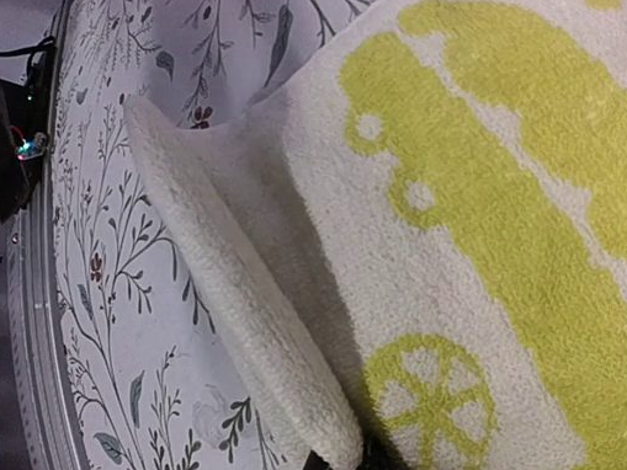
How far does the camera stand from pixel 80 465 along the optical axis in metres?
0.202

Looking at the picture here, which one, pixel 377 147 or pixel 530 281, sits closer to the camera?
pixel 530 281

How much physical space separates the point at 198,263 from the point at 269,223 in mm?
23

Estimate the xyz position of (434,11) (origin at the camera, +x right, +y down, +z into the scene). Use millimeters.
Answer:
(28, -53, 87)

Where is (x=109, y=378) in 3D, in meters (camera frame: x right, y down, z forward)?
(-0.102, 0.070, 0.183)

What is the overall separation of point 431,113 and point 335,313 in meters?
0.050

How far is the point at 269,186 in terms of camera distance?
117 millimetres

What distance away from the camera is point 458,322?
0.076 meters

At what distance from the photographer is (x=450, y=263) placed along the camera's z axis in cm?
8.0

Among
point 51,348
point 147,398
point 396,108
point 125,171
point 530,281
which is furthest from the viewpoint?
point 51,348

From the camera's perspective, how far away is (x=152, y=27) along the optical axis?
0.216 metres

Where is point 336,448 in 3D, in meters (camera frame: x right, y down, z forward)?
(0.004, 0.043, 0.077)

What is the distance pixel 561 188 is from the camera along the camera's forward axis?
0.067m

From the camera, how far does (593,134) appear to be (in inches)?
2.51

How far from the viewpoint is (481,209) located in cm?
7.7

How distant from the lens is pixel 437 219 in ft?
0.272

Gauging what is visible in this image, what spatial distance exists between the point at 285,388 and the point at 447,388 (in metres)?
0.034

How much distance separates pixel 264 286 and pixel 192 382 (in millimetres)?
67

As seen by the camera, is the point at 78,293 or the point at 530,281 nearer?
the point at 530,281

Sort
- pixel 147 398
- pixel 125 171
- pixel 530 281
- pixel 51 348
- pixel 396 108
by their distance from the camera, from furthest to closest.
pixel 51 348 > pixel 125 171 > pixel 147 398 > pixel 396 108 > pixel 530 281

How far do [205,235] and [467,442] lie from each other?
0.251 feet

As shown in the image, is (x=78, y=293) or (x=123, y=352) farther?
(x=78, y=293)

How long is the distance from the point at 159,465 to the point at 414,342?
0.437 feet
